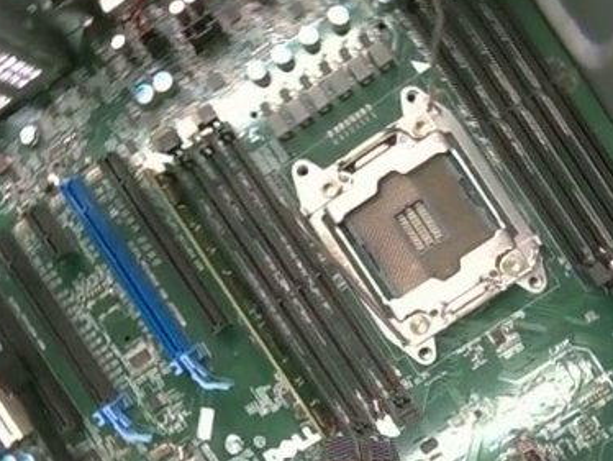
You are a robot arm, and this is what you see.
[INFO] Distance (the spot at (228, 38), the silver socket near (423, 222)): 11.7 cm.
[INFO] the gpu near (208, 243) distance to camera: No gpu in this image.
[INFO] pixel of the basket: Not in the image.
